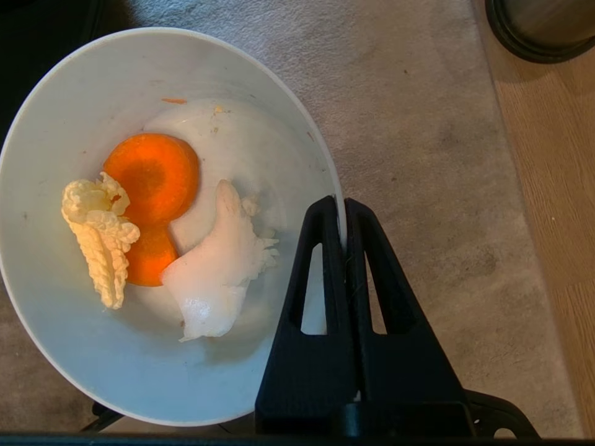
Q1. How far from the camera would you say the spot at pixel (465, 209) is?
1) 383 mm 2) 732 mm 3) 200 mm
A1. 2) 732 mm

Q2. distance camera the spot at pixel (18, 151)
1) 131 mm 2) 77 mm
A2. 1) 131 mm

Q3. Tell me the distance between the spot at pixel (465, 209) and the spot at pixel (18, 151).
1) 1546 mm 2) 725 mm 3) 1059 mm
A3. 2) 725 mm

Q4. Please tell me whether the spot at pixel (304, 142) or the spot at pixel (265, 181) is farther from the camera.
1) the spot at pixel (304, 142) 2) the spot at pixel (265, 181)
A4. 2) the spot at pixel (265, 181)

